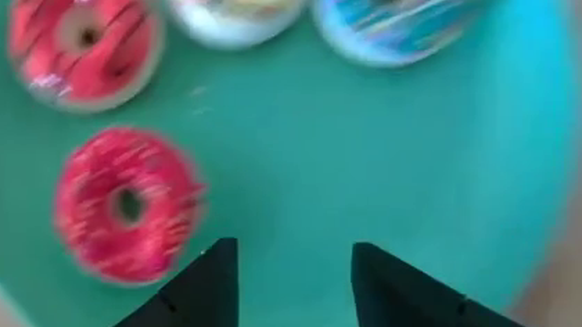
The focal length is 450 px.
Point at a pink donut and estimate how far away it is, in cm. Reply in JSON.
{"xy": [125, 168], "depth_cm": 13.7}
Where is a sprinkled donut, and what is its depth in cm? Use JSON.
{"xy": [85, 24], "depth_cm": 14.3}
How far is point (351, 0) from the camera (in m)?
0.139
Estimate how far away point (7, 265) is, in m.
0.136
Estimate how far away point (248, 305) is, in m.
0.146
